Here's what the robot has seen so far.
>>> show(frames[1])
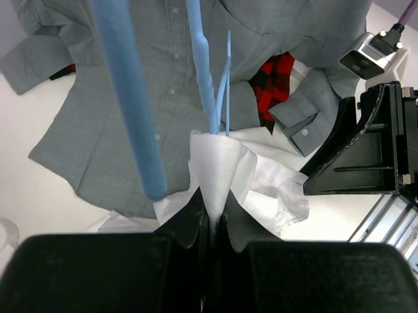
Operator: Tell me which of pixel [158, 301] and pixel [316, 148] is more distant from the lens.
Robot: pixel [316, 148]
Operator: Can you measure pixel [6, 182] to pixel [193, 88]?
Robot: about 37.5 centimeters
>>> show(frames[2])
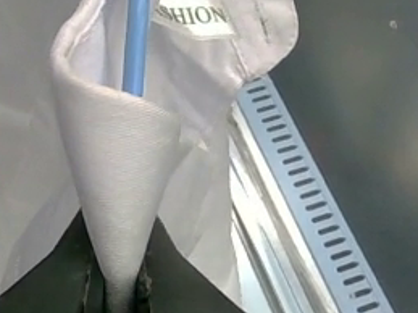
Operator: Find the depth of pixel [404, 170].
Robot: about 56.5 centimeters
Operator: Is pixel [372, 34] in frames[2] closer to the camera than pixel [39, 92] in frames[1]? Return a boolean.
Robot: false
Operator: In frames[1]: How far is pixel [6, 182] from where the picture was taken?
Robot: about 44.9 centimeters
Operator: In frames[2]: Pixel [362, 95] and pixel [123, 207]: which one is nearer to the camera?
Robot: pixel [123, 207]
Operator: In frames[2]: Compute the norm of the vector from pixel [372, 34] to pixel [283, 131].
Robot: about 14.4 centimeters
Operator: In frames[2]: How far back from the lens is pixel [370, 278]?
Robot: about 51.7 centimeters
